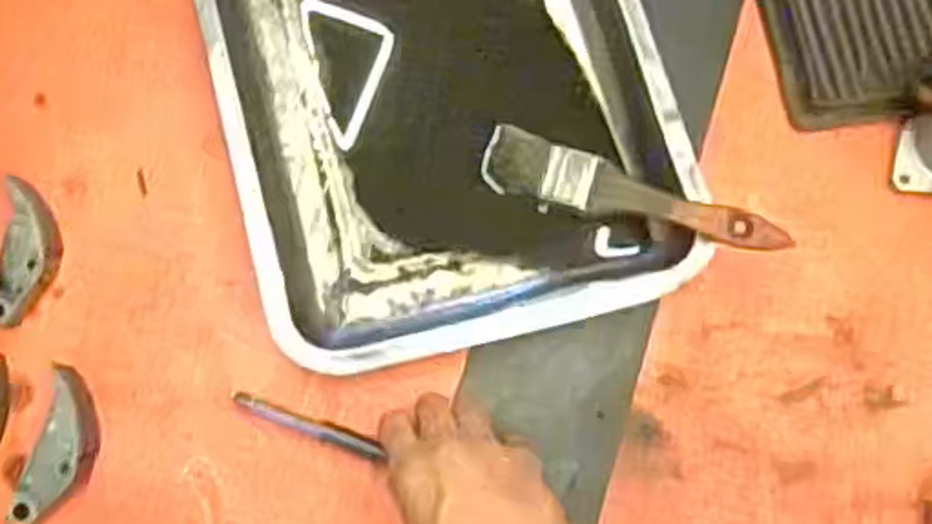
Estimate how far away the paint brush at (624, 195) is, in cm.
58.3
